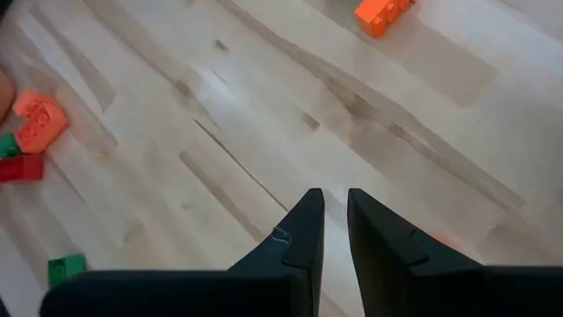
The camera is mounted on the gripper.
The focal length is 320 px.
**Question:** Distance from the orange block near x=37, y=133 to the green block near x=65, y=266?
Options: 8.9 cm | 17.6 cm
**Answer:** 17.6 cm

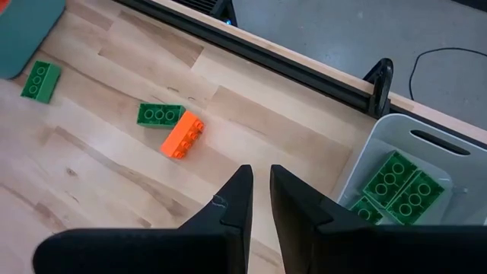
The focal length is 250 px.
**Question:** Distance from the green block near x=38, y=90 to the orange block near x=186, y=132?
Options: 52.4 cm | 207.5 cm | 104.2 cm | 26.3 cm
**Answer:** 26.3 cm

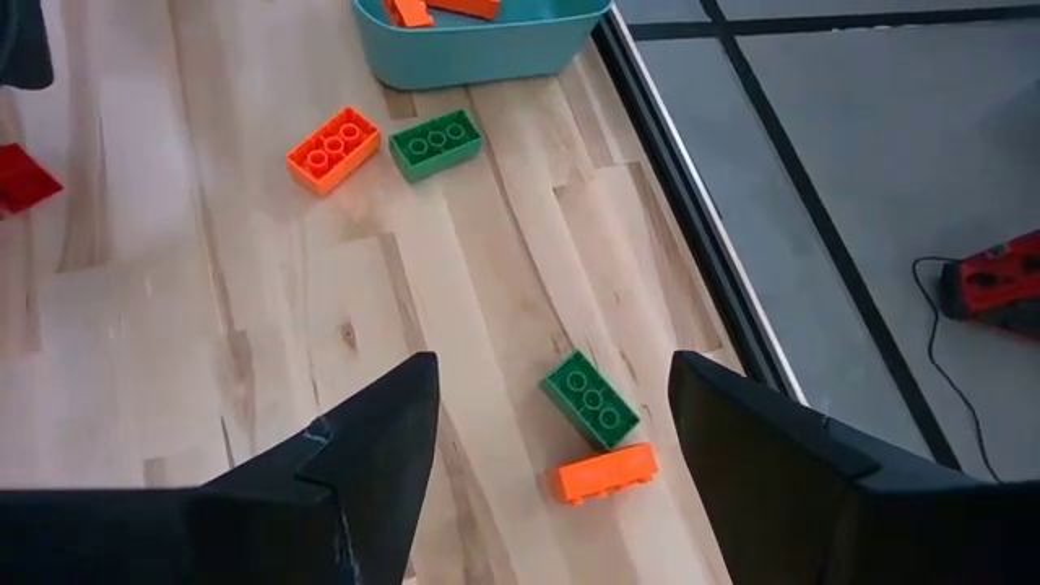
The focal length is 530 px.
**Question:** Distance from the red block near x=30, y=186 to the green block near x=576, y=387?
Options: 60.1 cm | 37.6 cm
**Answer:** 37.6 cm

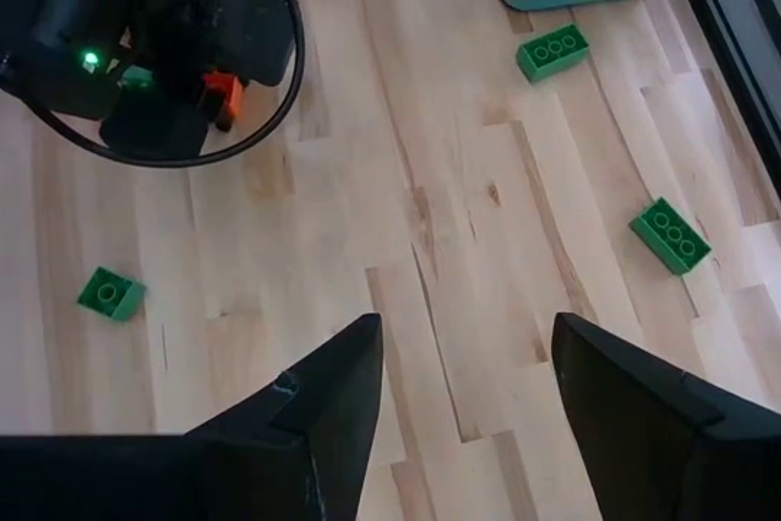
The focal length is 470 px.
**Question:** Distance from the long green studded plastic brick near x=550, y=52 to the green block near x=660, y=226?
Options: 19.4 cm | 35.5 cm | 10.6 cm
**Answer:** 19.4 cm

